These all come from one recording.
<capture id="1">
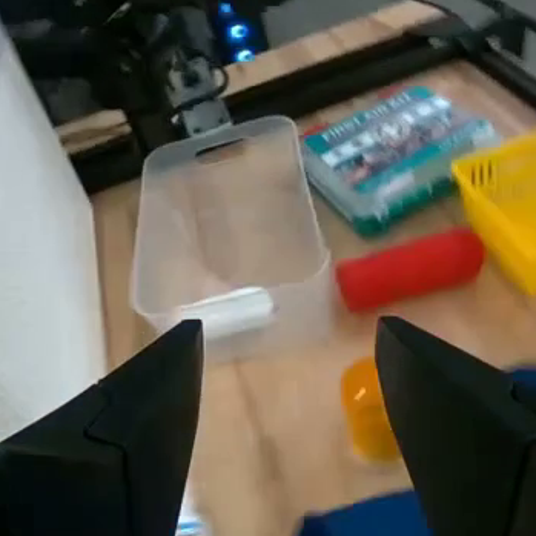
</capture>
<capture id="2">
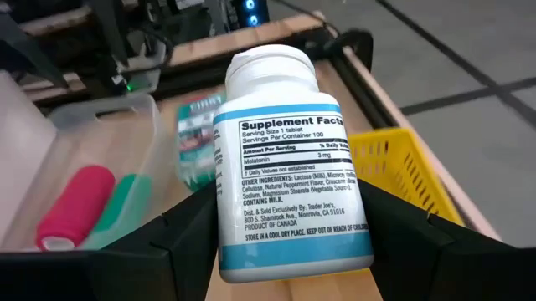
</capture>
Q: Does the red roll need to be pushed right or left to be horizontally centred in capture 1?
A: Left
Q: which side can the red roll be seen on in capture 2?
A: Left
